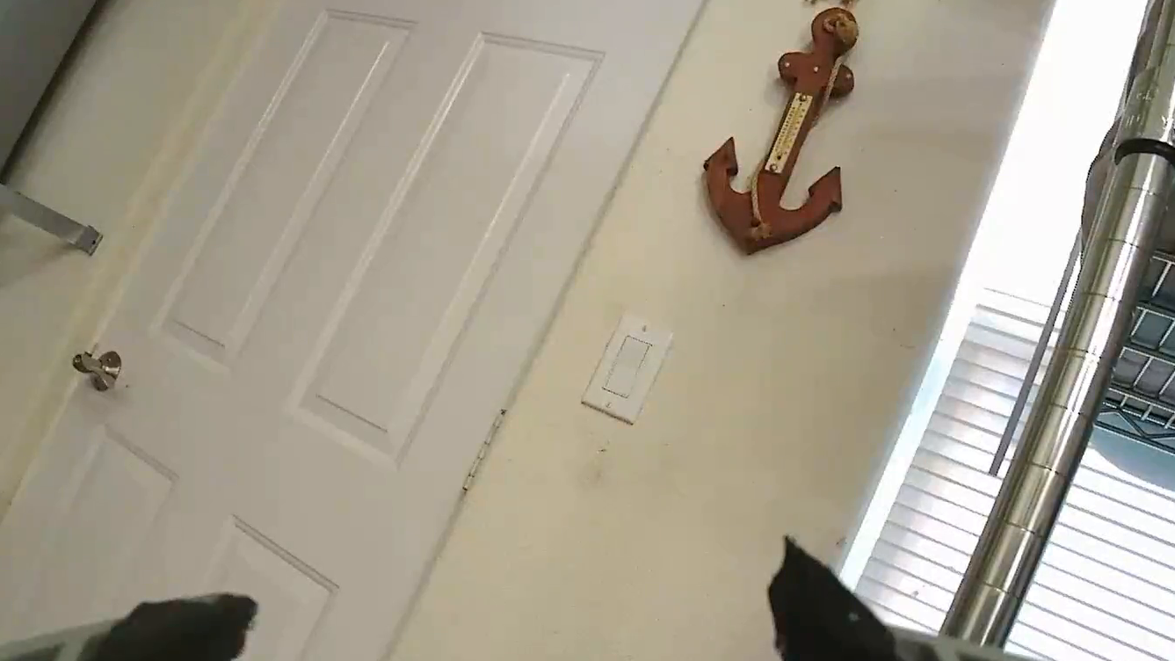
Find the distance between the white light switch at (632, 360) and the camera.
Approximately 39.2 inches.
